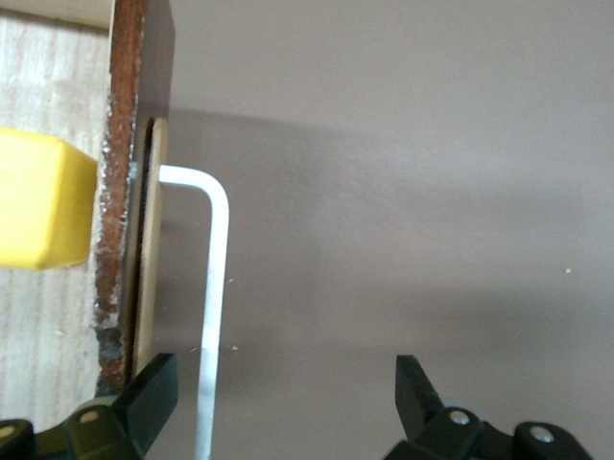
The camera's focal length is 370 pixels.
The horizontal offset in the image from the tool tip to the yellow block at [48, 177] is 7.2 cm to the left.
